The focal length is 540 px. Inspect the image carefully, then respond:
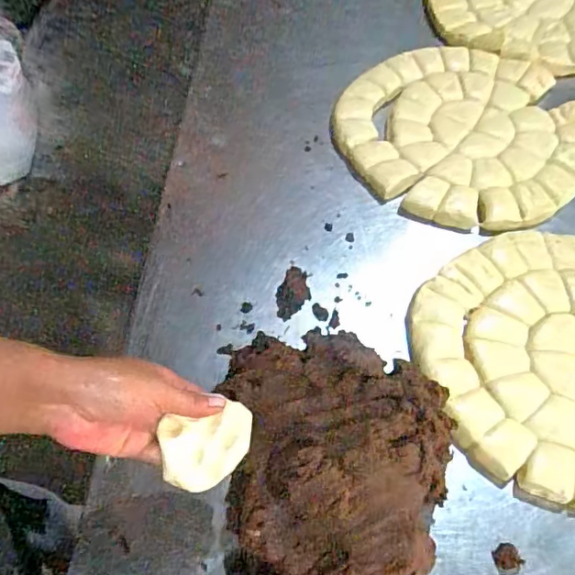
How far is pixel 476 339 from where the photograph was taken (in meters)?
0.60

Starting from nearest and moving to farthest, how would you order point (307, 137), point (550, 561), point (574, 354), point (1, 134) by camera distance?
1. point (550, 561)
2. point (574, 354)
3. point (307, 137)
4. point (1, 134)

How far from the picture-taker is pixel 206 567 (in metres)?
0.49

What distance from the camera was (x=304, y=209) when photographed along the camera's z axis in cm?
72.7

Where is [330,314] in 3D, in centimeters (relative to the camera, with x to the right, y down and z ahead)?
(5.2, 3.3, 64.0)

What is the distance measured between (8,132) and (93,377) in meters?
1.87

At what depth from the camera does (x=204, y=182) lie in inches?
30.28

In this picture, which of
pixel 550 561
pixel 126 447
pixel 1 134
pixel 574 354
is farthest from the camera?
pixel 1 134

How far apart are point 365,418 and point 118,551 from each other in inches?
10.62

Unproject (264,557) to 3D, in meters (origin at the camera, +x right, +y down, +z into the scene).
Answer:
(-0.020, 0.240, 0.458)

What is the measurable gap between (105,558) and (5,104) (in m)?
1.86

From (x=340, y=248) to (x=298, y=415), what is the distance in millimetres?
260

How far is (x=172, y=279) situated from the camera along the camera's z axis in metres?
0.68

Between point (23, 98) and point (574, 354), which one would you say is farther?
point (23, 98)

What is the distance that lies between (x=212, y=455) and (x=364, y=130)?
517 mm

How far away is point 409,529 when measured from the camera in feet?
1.44

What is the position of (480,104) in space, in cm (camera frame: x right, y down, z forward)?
(27.9, -26.1, 80.7)

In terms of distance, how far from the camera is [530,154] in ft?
2.42

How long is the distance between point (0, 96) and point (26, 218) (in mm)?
409

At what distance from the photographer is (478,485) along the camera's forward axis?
52.2cm

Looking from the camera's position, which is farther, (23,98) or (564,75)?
(23,98)

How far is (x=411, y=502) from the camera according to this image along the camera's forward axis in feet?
1.46
